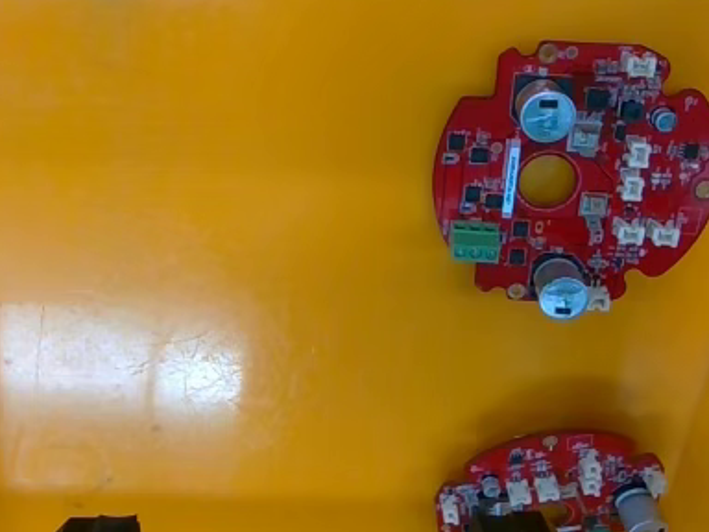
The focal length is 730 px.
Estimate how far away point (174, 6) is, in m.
0.220
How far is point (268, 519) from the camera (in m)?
0.306
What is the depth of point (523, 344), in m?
0.273
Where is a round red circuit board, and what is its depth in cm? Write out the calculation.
Location: (643, 172)
Opposite edges: (475, 278), (667, 76)
Size in pixels = √((667 − 475)² + (278 − 76)²) = 279 px
Real size ≈ 9.0 cm
Distance from the camera = focal length × real size ÷ size in pixels = 730 × 9.0 ÷ 279 = 23.5 cm
